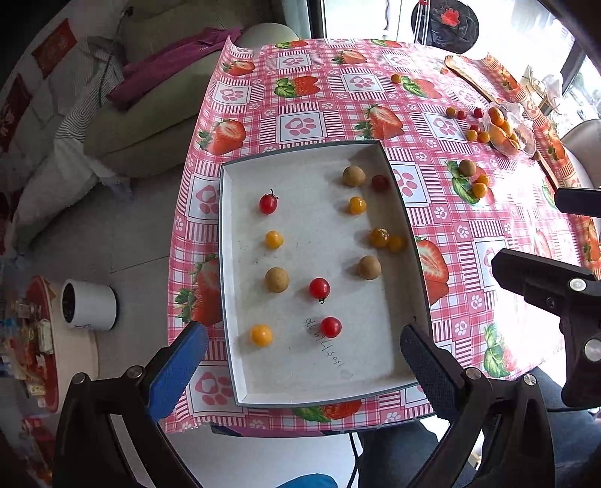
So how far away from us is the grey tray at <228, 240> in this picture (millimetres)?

269mm

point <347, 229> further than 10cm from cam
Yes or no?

Yes

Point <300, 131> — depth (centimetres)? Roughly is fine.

32cm

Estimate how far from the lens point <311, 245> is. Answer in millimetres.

266mm

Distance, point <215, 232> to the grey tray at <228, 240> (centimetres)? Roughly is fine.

3cm

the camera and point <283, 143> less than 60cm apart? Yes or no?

Yes

